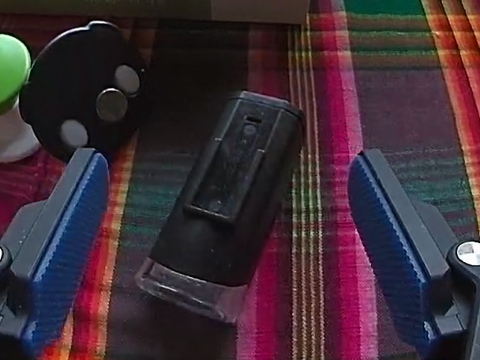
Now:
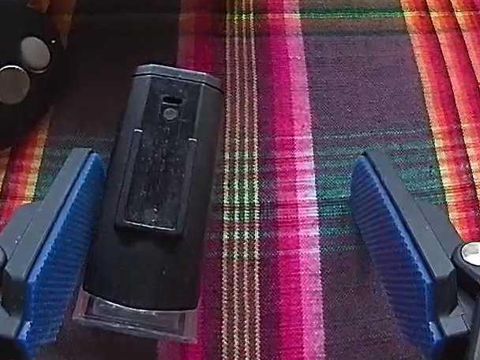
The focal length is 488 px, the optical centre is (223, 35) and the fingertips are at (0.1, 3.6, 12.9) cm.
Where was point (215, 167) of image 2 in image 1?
[285, 177]
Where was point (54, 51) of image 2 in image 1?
[142, 79]
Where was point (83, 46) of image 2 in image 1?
[162, 76]
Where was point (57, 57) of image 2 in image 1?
[143, 83]
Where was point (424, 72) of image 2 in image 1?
[455, 101]
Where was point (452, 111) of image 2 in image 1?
[479, 133]
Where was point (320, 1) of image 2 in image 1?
[367, 41]
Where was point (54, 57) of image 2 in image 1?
[142, 83]
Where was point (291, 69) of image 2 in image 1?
[345, 98]
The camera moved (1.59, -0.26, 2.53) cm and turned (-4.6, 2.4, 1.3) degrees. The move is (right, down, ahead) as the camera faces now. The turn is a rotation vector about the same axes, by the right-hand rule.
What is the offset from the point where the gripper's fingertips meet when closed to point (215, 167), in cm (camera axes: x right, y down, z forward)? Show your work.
Same point in image 1: (285, 177)
Lens distortion: small
Corrected for the turn = (285, 177) rotated by (4.6, -2.4, -1.3) degrees = (266, 134)
Disparity in x = 266 - 215 = 51 px
Pixels from centre = 266 - 223 = 43 px
Depth = (focal length * move right - pixels from centre * move ahead) / disparity = (488 * 1.59 - 43 * 2.53) / 51 = (775.92 - 108.79) / 51 = 667.13 / 51 = 13.1 cm
Right of the camera = (x - centre x) * depth / focal length = (215 - 223) * 13.1 / 488 = -0.2 cm
Down from the camera = (y - centre y) * depth / focal length = (167 - 35) * 13.1 / 488 = 3.5 cm
From the fingertips = (right, down, depth) - fingertips = (-0.2, 3.5, 13.1) - (0.1, 3.6, 12.9) = (-0.3, -0.1, 0.2) cm
Would closing now pinch that exact spot? yes
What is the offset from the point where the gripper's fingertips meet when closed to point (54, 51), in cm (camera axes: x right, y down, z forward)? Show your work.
Same point in image 1: (142, 79)
Lens distortion: too large to triangulate
Depth ≈ 13.7 cm
Right of the camera ≈ -5.0 cm
Down from the camera ≈ 0.5 cm
From the fingertips = (right, down, depth) - fingertips = (-5.0, 0.5, 13.7) - (0.1, 3.6, 12.9) = (-5.1, -3.1, 0.8) cm
Would closing now pinch that exact spot? no
